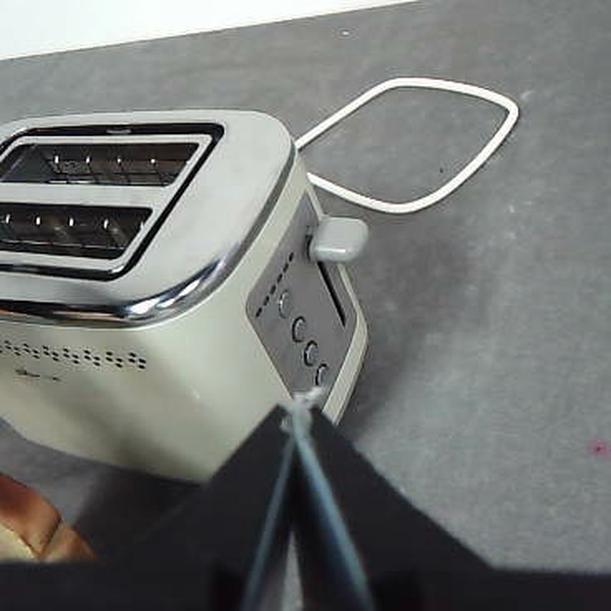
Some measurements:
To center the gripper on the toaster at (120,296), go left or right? left
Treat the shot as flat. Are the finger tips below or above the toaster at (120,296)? below
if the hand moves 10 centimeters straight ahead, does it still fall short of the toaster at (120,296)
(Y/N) Y
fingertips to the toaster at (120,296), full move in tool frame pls 8.1 centimeters left, 5.6 centimeters down, 19.1 centimeters forward
